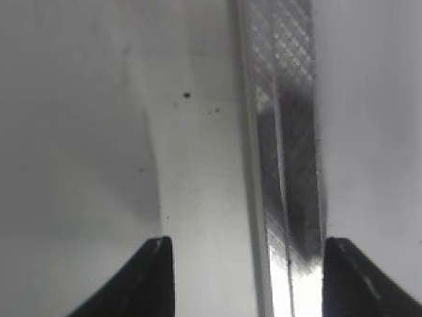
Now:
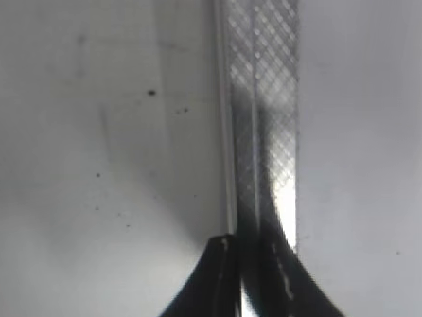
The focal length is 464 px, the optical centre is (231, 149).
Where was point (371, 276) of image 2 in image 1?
[397, 267]
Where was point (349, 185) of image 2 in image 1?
[369, 177]
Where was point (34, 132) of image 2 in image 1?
[87, 133]
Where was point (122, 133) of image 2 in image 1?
[161, 132]
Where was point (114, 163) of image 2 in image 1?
[155, 159]
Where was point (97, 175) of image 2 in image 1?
[140, 170]
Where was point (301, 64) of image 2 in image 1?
[316, 65]
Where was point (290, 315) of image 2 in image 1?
on the gripper
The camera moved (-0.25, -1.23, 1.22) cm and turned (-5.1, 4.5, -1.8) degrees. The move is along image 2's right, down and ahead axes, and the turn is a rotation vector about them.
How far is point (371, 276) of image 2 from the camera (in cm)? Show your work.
Match in image 1: (397, 267)
Lens distortion: small
Without the rotation = (397, 267) rotated by (5.1, -4.5, 1.8) degrees = (351, 226)
Parallax in y = 226 - 276 = -50 px
Pixels from centre = 226 - 149 = 77 px
Depth = (focal length * move down - pixels from centre * move ahead) / parallax = (464 * (-1.23) - 77 * 1.22) / (-50) = (-570.72 - 93.94) / (-50) = -664.66 / (-50) = 13.3 cm
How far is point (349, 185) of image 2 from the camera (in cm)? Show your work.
Match in image 1: (369, 177)
Lens distortion: small
Without the rotation = (369, 177) rotated by (5.1, -4.5, 1.8) degrees = (330, 139)
Parallax in y = 139 - 185 = -46 px
Pixels from centre = 139 - 149 = -10 px
Depth = (focal length * move down - pixels from centre * move ahead) / parallax = (464 * (-1.23) - (-10) * 1.22) / (-46) = (-570.72 - (-12.2)) / (-46) = -558.52 / (-46) = 12.1 cm
